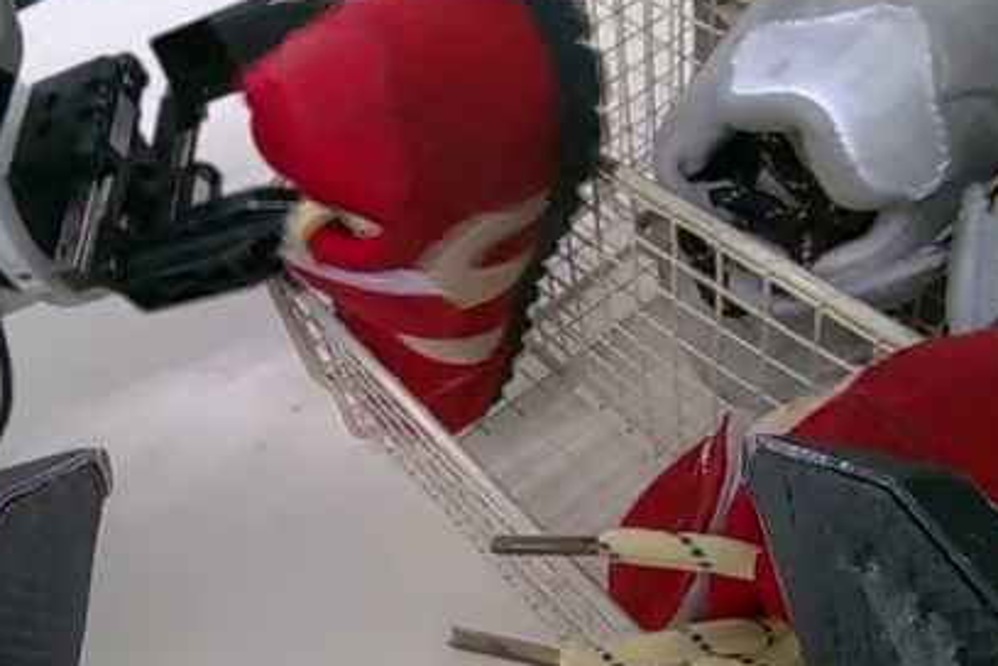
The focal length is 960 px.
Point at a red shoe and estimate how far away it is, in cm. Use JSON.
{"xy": [426, 116], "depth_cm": 17.5}
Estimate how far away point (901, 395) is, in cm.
13.5
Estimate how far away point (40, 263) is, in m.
0.266
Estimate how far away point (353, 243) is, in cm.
19.7
